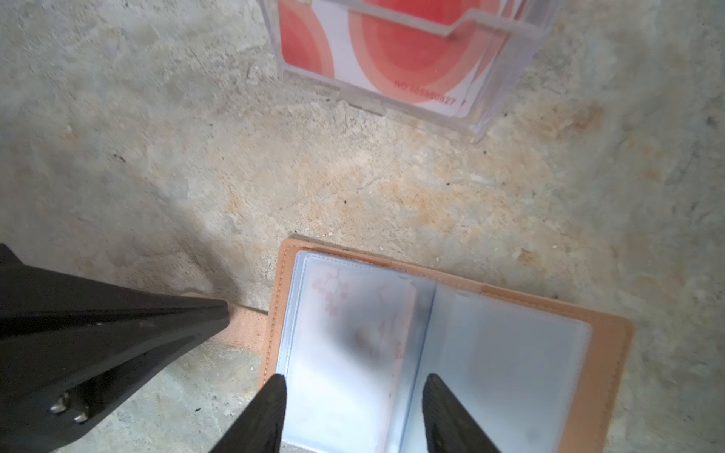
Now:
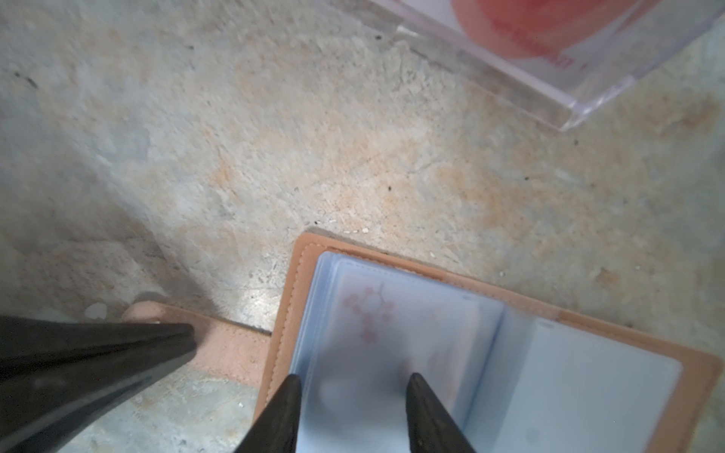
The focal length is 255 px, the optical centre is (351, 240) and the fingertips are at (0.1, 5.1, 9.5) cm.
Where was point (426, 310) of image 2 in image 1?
[372, 288]
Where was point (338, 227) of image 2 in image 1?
[311, 233]
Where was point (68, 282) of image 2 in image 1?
[142, 283]
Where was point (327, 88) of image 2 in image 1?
[297, 138]
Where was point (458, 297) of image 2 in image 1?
[395, 278]
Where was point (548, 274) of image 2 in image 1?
[476, 257]
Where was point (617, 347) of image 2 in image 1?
[530, 311]
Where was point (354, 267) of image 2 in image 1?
[320, 260]
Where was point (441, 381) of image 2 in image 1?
[390, 344]
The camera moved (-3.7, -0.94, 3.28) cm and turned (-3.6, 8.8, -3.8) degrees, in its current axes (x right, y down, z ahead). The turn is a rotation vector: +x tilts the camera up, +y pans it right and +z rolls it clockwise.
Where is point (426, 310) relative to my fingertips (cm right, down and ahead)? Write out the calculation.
Same point in image 1: (372, 288)
Lens distortion: small
With the camera's turn undone = (372, 288) rotated by (3.6, -8.8, 3.8) degrees = (330, 272)
Disparity in x = 330 - 426 = -96 px
Pixels from centre = 330 - 351 = -21 px
Depth = (focal length · move right - pixels from centre · move ahead) / disparity = (255 · (-3.7) - (-21) · 3.28) / (-96) = (-943.5 - (-68.88)) / (-96) = -874.62 / (-96) = 9.1 cm
Right of the camera ≈ 2.7 cm
Down from the camera ≈ 2.3 cm
From the fingertips = (right, down, depth) - fingertips = (2.7, 2.3, 9.1) - (0.1, 5.1, 9.5) = (2.6, -2.8, -0.4) cm
Between the fingers? no
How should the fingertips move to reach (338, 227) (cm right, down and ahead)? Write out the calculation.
Same point in image 1: (311, 233)
Lens distortion: small
With the camera's turn undone = (311, 233) rotated by (3.6, -8.8, 3.8) degrees = (270, 212)
Disparity in x = 270 - 338 = -68 px
Pixels from centre = 270 - 351 = -81 px
Depth = (focal length · move right - pixels from centre · move ahead) / disparity = (255 · (-3.7) - (-81) · 3.28) / (-68) = (-943.5 - (-265.68)) / (-68) = -677.82 / (-68) = 10.0 cm
Right of the camera = (x - centre x) · depth / focal length = (338 - 351) · 10.0 / 255 = -0.5 cm
Down from the camera = (y - centre y) · depth / focal length = (227 - 240) · 10.0 / 255 = -0.5 cm
From the fingertips = (right, down, depth) - fingertips = (-0.5, -0.5, 10.0) - (0.1, 5.1, 9.5) = (-0.6, -5.6, 0.5) cm
Between the fingers? no
